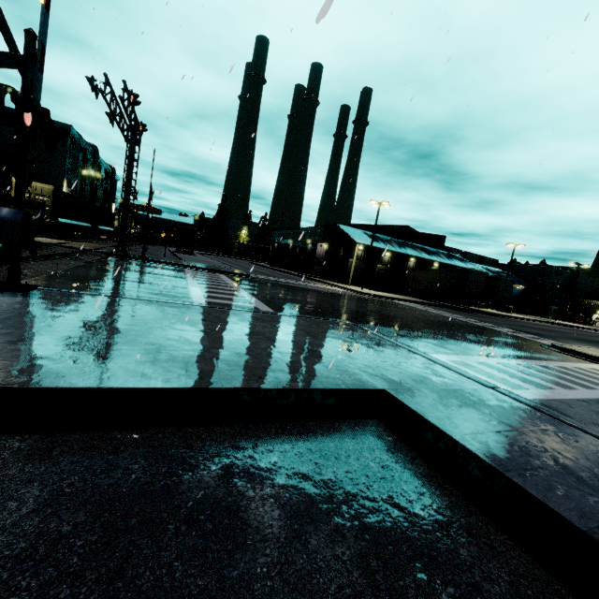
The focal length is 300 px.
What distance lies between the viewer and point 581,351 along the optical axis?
1383 centimetres

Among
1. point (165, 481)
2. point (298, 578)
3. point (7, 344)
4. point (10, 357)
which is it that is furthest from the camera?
point (7, 344)

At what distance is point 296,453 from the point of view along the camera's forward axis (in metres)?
3.40

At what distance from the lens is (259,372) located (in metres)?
4.32

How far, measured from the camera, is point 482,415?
4285 mm

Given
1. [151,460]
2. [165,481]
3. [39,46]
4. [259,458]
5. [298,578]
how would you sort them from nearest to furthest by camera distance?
[298,578] < [165,481] < [151,460] < [259,458] < [39,46]

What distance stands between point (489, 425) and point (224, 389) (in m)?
3.52

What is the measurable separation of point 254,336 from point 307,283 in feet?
85.8

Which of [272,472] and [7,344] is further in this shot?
[7,344]

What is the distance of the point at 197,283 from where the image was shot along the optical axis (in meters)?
15.3

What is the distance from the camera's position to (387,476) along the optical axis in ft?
10.8

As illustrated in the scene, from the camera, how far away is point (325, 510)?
2676 mm

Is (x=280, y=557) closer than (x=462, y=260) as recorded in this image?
Yes

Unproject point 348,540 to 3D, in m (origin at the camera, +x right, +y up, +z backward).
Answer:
(0.40, -1.95, -2.42)

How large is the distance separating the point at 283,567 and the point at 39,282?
10350mm

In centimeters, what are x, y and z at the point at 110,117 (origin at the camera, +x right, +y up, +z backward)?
(-1111, 1072, -1764)

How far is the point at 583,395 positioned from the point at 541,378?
1000 mm

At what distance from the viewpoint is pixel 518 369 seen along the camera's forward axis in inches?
354

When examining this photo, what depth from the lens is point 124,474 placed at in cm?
266

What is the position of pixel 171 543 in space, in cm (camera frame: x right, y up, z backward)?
(-91, -174, -214)

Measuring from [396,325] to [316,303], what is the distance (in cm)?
431

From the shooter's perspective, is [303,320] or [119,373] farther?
[303,320]

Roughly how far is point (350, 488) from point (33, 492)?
106 inches
